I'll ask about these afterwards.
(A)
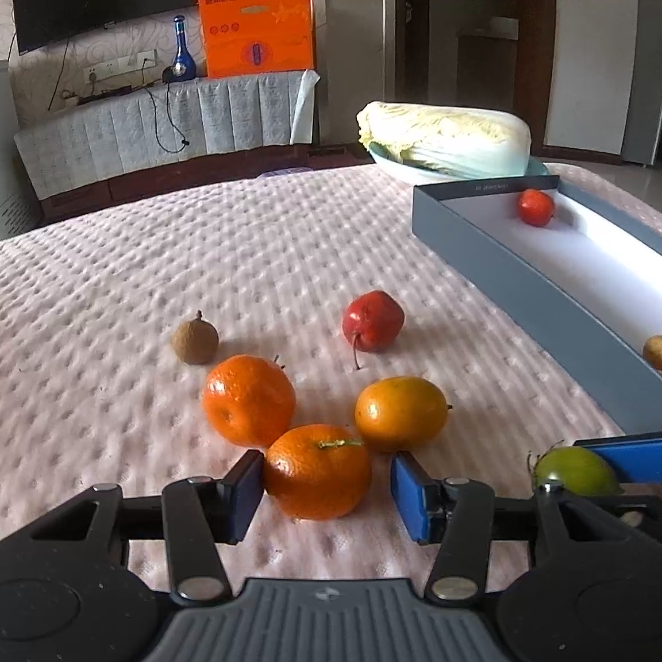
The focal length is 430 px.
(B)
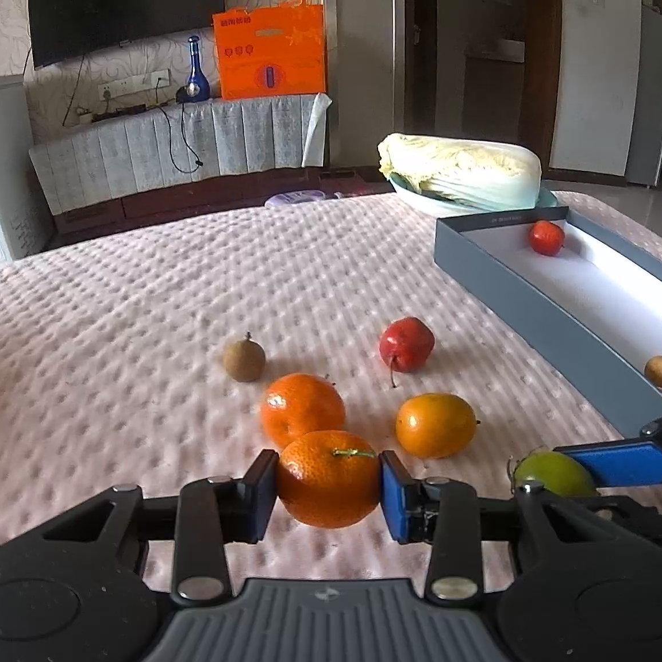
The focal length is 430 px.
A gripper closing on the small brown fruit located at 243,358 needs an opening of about 0.026 meters.
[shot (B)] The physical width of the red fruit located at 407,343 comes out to 0.033 meters.
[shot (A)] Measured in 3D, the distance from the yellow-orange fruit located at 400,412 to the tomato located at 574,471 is 0.073 meters.
